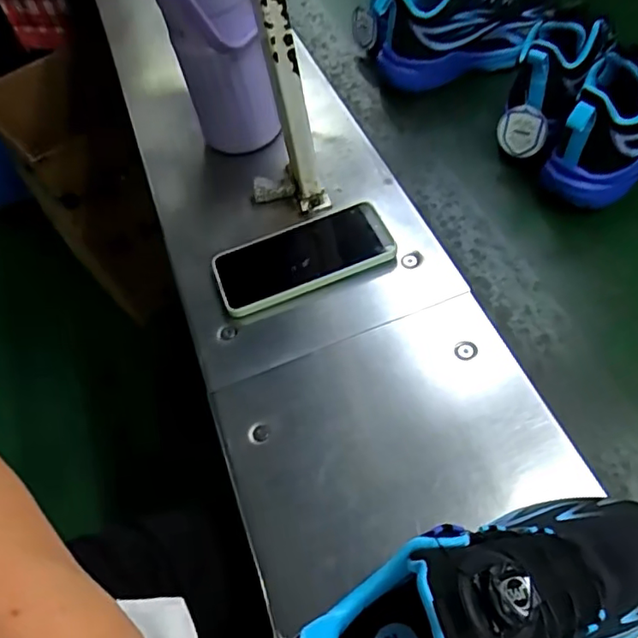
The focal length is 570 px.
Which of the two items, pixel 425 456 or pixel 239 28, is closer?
pixel 425 456

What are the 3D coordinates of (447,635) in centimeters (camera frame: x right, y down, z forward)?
(5.5, 13.5, 23.2)

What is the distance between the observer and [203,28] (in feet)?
1.777

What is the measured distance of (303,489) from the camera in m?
0.405

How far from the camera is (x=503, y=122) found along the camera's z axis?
58.1cm

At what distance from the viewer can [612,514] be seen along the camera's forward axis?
0.314 metres

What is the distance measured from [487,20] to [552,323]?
15.16 inches

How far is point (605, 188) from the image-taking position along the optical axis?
529 mm

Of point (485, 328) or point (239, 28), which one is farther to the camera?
point (239, 28)

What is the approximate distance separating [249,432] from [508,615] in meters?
0.250

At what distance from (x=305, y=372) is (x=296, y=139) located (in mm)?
218

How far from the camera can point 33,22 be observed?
132.1cm

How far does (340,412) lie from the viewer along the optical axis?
44.3 cm

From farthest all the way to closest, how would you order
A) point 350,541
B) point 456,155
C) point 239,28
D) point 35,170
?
point 35,170
point 456,155
point 239,28
point 350,541

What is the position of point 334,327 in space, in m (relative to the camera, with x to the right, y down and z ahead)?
(0.014, 0.008, 0.491)

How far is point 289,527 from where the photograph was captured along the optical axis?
1.252 feet

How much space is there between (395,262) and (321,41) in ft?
1.406

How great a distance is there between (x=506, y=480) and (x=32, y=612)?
296 mm

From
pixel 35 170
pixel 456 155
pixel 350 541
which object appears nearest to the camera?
pixel 350 541

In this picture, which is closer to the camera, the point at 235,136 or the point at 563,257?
the point at 563,257

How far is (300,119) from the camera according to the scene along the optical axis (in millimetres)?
521

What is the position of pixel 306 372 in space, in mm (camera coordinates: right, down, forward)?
(-10, 44, 470)

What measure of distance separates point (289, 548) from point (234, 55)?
44.3 centimetres
